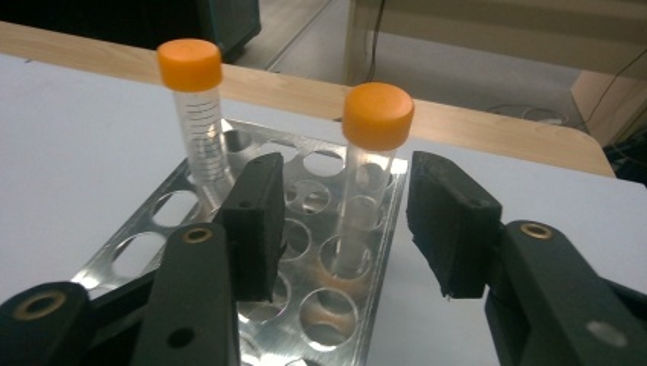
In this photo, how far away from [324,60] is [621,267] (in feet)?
6.08

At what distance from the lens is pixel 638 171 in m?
1.06

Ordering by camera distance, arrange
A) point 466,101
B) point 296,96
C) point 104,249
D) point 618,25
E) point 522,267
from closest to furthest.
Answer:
point 522,267, point 104,249, point 296,96, point 618,25, point 466,101

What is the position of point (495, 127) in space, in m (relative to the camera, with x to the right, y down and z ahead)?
(0.183, -0.059, 0.352)

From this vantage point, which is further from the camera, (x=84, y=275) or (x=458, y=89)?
(x=458, y=89)

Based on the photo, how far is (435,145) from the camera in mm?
296

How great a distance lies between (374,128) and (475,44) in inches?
54.93

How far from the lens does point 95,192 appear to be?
0.23 meters

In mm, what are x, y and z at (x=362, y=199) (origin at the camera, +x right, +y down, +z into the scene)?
(14, 6, 121)

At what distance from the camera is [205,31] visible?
4.495ft

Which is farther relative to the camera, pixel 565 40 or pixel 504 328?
pixel 565 40

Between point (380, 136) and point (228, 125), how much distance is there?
4.18 inches

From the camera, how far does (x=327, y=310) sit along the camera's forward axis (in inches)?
4.24

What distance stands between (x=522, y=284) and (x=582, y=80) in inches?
85.11

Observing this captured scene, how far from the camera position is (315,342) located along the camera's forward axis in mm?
101

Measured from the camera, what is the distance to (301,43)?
6.687ft

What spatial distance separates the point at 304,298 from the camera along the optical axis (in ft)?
0.36
